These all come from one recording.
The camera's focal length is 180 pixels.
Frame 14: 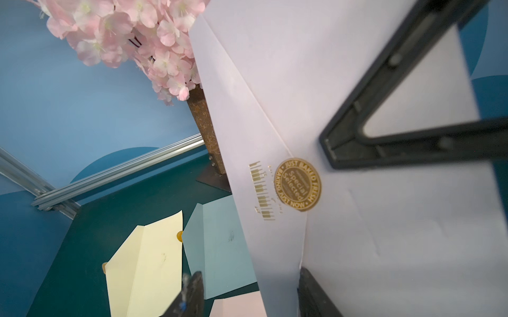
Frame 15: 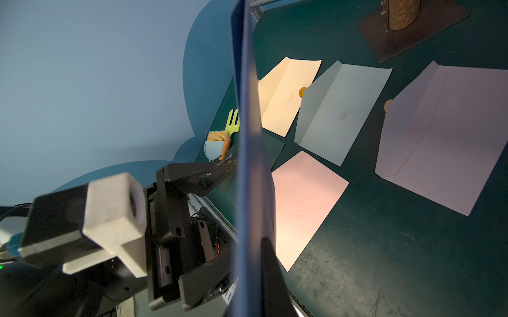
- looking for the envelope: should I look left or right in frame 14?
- left
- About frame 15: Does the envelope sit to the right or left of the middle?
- right
